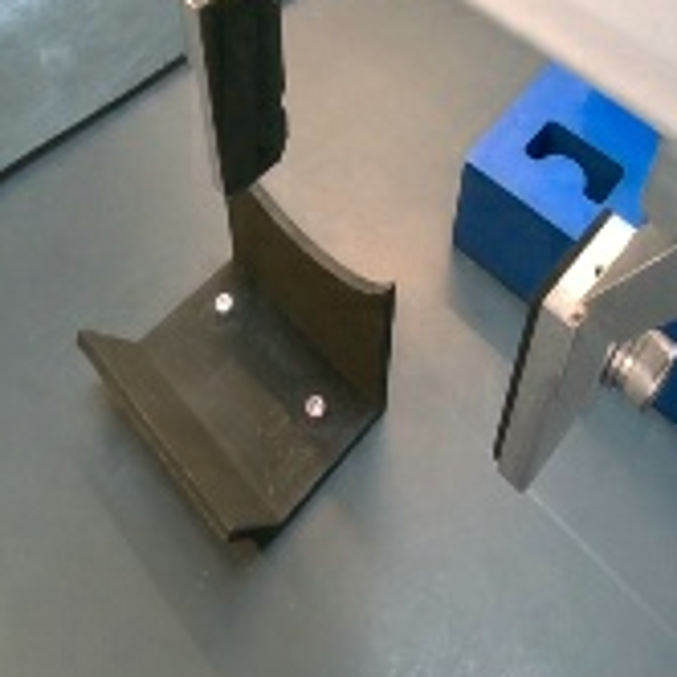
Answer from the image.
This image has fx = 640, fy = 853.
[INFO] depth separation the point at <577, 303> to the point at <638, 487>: 212 mm
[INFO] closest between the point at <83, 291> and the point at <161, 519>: the point at <161, 519>
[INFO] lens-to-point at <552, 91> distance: 395 mm
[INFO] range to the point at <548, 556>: 303 mm
